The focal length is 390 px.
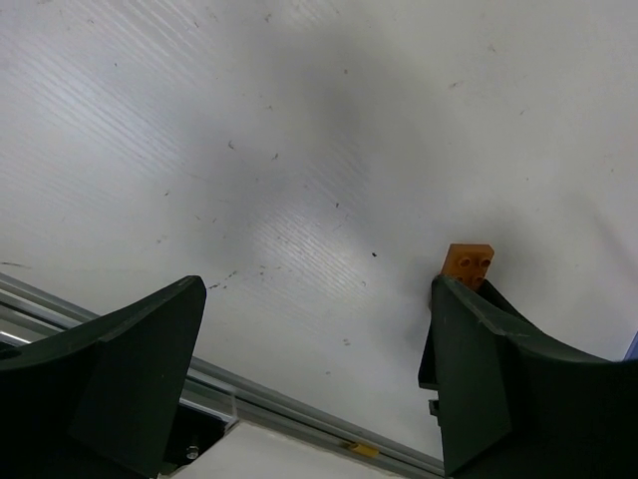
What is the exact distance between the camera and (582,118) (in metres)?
0.245

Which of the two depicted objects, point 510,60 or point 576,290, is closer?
point 510,60

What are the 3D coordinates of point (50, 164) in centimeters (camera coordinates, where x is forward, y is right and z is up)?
(21.4, -14.8, 4.4)

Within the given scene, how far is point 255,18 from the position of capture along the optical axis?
0.190 metres

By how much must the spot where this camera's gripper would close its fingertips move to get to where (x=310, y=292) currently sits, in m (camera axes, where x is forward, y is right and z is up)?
(0.144, 0.000, -0.020)

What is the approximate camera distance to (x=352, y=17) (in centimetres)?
19.6

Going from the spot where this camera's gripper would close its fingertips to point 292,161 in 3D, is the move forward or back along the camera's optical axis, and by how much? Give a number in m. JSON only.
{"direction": "forward", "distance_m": 0.084}

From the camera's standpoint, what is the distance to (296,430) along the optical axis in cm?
39.6

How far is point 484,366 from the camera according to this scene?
3.44 inches

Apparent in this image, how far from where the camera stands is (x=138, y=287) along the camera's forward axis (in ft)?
0.878

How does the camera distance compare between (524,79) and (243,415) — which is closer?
(524,79)

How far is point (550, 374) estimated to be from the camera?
0.202 ft

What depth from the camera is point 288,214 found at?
25.3 cm

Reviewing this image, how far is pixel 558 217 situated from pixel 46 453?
0.319 metres

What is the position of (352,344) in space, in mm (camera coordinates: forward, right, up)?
(332, 28, -86)

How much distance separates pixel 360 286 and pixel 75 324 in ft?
0.679

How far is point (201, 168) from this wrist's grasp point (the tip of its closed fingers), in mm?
117

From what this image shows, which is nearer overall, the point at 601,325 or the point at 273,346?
the point at 273,346

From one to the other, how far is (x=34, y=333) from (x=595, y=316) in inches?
18.21

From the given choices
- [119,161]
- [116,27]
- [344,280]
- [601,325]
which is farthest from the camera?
[601,325]

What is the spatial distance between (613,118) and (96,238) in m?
0.337

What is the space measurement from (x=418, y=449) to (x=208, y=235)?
365 millimetres

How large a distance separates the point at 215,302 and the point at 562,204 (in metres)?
0.261

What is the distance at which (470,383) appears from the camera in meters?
0.098

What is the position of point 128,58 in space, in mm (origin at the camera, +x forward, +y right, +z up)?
(191, -94, 91)

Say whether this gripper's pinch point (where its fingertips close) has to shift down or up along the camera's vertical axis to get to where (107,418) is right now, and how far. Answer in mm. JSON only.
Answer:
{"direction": "down", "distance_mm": 23}

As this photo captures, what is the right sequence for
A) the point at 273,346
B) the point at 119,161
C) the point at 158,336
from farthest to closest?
the point at 273,346 → the point at 119,161 → the point at 158,336
